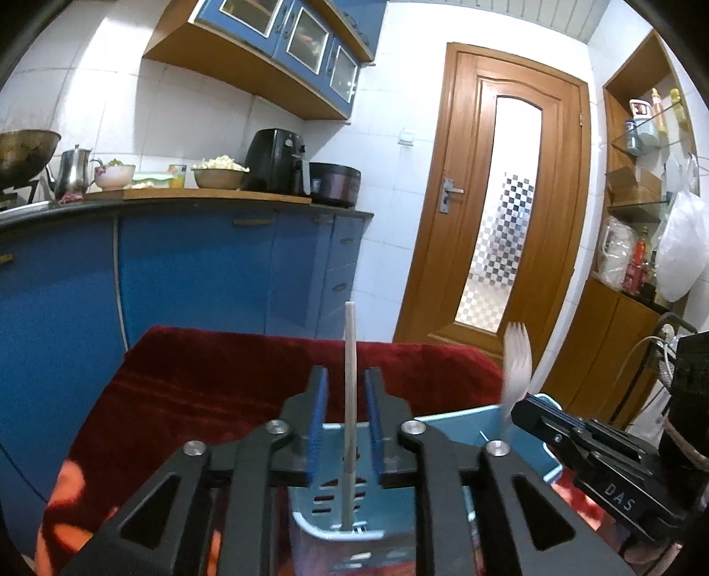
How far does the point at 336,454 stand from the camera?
0.129m

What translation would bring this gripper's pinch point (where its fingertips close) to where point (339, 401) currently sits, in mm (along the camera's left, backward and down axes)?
(10, -164, 75)

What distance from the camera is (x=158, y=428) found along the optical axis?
18.8 centimetres

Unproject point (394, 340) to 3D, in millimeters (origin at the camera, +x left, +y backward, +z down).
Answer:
(-263, -1542, 209)

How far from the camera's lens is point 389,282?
1479 mm

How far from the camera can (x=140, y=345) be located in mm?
293

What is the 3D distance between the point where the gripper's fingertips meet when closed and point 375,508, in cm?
11.6

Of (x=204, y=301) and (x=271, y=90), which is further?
(x=271, y=90)

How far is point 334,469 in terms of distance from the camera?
0.437 ft

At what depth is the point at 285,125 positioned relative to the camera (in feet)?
4.116

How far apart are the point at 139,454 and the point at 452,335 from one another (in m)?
1.464

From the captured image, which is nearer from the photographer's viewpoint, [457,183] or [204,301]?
[204,301]

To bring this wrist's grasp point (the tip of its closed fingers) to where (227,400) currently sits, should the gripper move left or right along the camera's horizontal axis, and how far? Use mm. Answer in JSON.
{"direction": "left", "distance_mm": 127}

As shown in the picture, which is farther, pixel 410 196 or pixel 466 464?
pixel 410 196

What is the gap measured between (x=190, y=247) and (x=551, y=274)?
1.503 meters

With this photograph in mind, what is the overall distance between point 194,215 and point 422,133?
4.010ft

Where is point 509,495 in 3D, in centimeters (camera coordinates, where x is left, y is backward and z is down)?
(-4.0, -4.7, 4.8)

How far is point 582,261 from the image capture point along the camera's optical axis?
40.11 inches

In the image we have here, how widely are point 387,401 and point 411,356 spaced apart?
0.329 metres

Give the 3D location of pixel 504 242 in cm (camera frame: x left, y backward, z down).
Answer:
(-78.5, -119.9, -31.0)

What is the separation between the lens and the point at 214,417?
8.92 inches

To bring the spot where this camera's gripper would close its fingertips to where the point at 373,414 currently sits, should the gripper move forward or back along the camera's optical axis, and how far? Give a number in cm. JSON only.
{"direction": "back", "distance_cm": 4.0}

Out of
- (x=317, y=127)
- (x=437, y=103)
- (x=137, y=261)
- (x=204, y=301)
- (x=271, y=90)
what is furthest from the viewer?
(x=317, y=127)

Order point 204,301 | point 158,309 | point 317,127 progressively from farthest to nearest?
point 317,127
point 204,301
point 158,309

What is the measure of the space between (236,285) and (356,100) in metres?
1.290

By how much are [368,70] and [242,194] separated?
1306 mm

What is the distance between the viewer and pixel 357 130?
130.5 centimetres
